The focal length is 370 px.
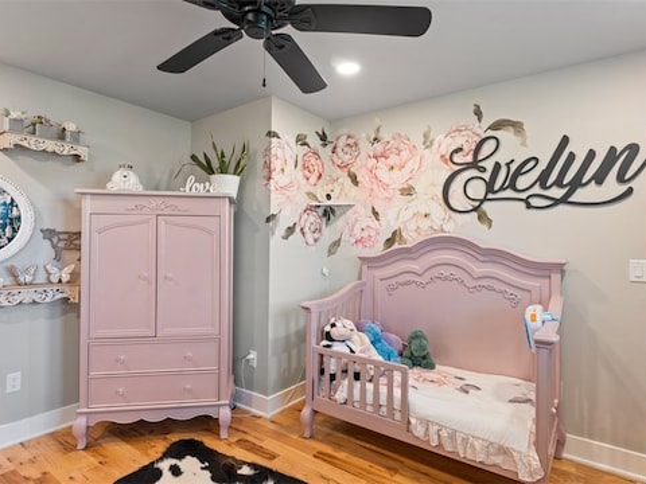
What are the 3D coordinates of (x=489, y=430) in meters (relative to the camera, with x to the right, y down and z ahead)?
(0.77, 0.88, 1.73)

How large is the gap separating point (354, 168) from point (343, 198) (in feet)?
0.86

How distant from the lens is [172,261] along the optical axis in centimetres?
234

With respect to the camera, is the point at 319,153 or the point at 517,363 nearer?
the point at 517,363

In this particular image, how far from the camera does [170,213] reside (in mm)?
2340

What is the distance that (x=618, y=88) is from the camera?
81.4 inches

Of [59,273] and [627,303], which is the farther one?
[59,273]

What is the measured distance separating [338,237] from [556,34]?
1.93 m

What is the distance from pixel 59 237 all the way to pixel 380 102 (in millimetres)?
2437

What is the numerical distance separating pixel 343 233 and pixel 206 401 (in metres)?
1.61

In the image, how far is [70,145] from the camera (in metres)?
2.43

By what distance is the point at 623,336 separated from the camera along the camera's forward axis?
6.71 feet

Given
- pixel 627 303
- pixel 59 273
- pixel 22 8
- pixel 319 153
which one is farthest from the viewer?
pixel 319 153

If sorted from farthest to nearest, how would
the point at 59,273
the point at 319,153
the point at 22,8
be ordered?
the point at 319,153 → the point at 59,273 → the point at 22,8

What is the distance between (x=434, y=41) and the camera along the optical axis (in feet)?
6.36

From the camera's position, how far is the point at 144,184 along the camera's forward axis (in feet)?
9.75

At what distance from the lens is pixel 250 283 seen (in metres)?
2.79

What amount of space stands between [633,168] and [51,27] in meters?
3.12

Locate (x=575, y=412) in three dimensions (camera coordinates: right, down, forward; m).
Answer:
(1.48, 1.00, 2.18)

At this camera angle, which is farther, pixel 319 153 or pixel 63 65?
pixel 319 153

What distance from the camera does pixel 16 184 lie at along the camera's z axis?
2297 millimetres

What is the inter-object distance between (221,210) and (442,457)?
6.57ft

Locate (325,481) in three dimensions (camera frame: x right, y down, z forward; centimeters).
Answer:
(1, 123, 190)
